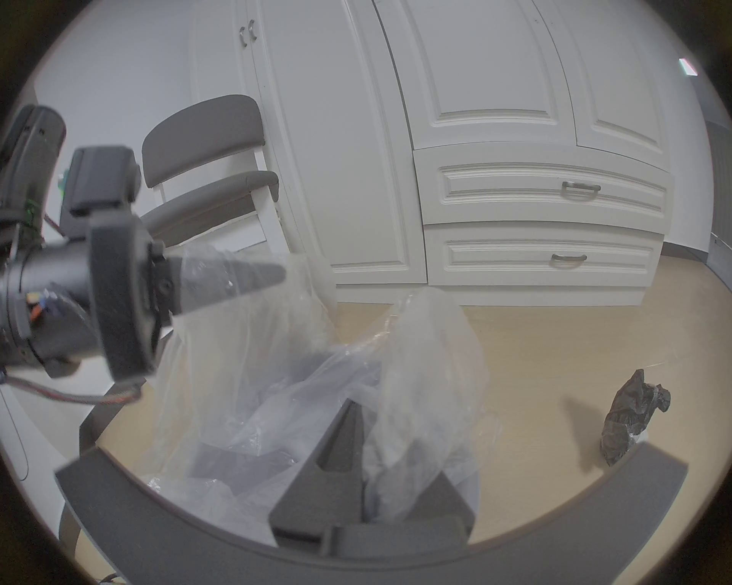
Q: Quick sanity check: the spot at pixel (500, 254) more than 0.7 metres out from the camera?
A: no
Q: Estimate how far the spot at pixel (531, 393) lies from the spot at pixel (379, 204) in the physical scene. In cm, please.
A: 55.5 centimetres
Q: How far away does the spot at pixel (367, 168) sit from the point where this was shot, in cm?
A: 44.8 centimetres
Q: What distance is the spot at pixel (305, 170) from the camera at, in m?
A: 0.502 metres
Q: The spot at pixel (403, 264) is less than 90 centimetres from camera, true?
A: yes
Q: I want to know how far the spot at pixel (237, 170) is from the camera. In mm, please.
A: 555 millimetres
